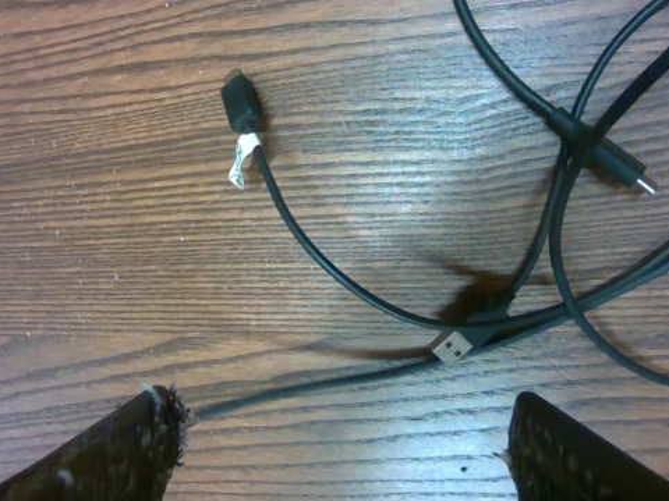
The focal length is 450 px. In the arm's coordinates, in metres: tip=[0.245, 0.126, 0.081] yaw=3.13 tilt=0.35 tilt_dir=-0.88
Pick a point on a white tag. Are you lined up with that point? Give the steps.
White tag: at (248, 141)
Going straight down, the gripper lands at: (404, 298)
Error right in the picture ≈ -0.059 m
Error up in the picture ≈ 0.061 m
Picture right, in the arm's axes = (cos(yaw), sin(yaw)) = (cos(3.13), sin(3.13)) = (-1.000, 0.012)
Picture up, in the arm's axes = (-sin(yaw), cos(yaw)) = (-0.012, -1.000)
Move = error right · picture right + error up · picture up = -0.059 · (-1.000, 0.012) + 0.061 · (-0.012, -1.000) = (0.058, -0.062) m
Goal = tip + move = (0.245, 0.126) + (0.058, -0.062) = (0.303, 0.064) m
Distance to move = √(0.058² + (-0.062)²) = 0.085 m
Lined up (within 0.02 m)? 0.085 ≥ 0.02, so no
